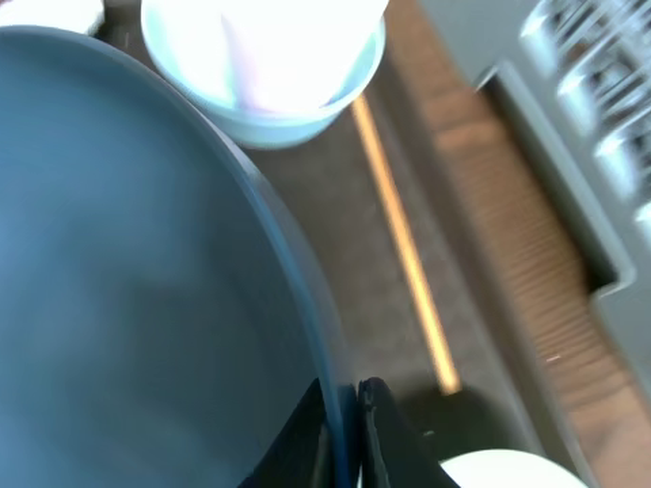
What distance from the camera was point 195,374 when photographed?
0.459 ft

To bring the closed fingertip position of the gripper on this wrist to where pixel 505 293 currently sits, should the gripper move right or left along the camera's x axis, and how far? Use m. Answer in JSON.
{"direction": "right", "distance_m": 0.100}

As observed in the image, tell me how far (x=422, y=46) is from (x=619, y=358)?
9.05 inches

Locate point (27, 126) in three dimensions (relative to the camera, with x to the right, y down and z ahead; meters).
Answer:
(-0.087, -0.034, 0.131)

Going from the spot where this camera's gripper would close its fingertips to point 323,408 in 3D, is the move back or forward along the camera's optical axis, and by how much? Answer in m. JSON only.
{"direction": "back", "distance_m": 0.018}

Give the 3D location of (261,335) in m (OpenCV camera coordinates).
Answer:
(-0.019, 0.027, 0.130)

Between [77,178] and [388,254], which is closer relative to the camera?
[77,178]

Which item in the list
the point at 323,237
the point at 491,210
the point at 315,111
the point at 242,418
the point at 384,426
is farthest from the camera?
the point at 491,210

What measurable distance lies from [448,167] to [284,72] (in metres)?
0.12

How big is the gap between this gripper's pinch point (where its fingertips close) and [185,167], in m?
0.07

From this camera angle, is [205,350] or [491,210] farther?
[491,210]

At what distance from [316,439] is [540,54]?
0.25 meters

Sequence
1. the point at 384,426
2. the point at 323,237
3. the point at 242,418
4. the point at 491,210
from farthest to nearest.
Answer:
the point at 491,210
the point at 323,237
the point at 242,418
the point at 384,426

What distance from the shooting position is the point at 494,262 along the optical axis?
0.828 feet

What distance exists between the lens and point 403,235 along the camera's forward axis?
246 millimetres

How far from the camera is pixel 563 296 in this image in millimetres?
255

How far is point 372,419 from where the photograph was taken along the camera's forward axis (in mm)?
71

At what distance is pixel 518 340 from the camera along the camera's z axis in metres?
0.24

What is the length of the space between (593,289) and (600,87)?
11.8 cm

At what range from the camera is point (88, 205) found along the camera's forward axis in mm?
142

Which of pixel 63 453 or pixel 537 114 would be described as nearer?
pixel 63 453

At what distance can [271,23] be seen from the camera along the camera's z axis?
17.1 cm

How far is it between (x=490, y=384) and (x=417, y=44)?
21.7 cm

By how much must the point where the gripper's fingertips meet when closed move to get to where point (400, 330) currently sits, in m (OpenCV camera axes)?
(0.037, 0.012, 0.137)

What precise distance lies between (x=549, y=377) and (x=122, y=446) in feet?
0.70

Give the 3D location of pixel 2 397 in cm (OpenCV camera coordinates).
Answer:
(-11.2, 5.3, 15.5)

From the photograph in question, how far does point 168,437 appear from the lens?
0.14 m
